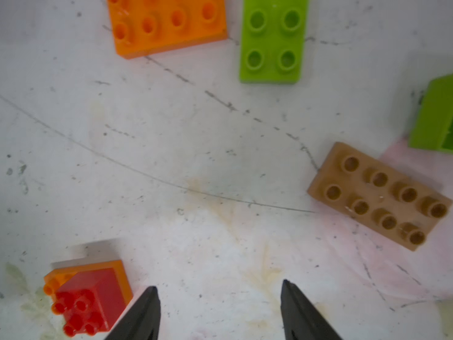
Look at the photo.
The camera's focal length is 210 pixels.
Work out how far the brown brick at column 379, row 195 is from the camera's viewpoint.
11.2 centimeters
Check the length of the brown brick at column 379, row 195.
6.7 centimeters
